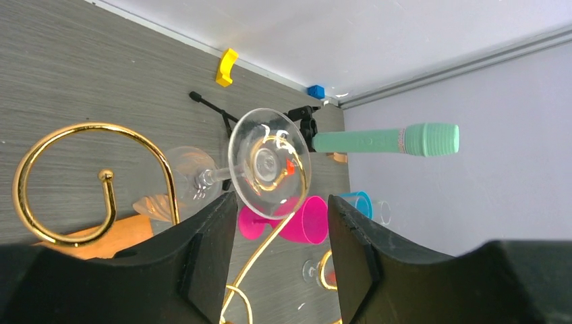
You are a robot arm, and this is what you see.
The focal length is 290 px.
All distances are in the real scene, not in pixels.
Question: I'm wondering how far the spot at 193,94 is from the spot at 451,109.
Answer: Around 26.8 inches

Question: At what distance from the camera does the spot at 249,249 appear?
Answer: Around 23.5 inches

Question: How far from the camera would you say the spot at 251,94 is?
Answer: Around 26.4 inches

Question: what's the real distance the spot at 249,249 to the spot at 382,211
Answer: Around 13.1 inches

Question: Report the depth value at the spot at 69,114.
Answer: Around 15.6 inches

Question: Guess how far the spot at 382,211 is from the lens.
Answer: Around 27.9 inches

